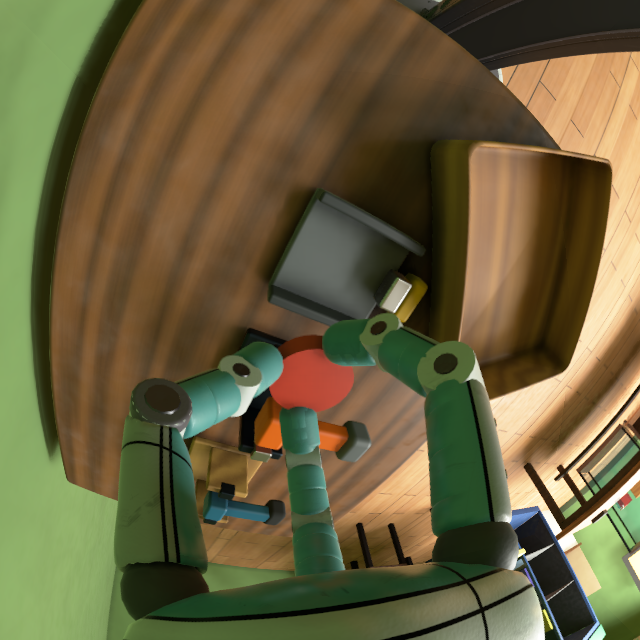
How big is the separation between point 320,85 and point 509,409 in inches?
87.34

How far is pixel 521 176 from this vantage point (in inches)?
11.06

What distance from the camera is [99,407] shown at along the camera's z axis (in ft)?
1.19

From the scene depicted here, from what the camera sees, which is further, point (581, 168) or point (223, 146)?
point (581, 168)

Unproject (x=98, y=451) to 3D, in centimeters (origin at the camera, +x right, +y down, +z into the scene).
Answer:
(-37.0, 22.0, 40.8)

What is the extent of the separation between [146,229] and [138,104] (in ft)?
0.40

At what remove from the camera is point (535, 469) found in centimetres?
256.0

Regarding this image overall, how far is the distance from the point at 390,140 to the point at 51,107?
346mm

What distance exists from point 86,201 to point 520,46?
81.4 centimetres

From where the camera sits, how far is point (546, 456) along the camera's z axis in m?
2.46

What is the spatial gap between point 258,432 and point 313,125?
291mm

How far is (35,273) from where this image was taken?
0.29m

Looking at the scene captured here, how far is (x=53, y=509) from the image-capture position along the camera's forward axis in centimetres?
47.8

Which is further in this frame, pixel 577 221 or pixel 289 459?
pixel 577 221

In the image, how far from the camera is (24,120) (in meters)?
0.16

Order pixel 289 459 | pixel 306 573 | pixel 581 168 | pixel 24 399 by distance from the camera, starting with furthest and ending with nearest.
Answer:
pixel 24 399 → pixel 581 168 → pixel 289 459 → pixel 306 573

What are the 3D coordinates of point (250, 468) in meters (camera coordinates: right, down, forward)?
(-0.106, 0.227, 0.442)

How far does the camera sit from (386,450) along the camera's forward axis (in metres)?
0.48

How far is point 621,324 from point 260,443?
277.8 centimetres

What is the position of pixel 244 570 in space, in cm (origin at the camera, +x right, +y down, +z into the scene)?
(-83.9, 278.3, 268.8)

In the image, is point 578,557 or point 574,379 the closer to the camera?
point 574,379

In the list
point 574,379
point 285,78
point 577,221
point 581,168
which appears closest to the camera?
point 285,78

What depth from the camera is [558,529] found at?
11.359 feet
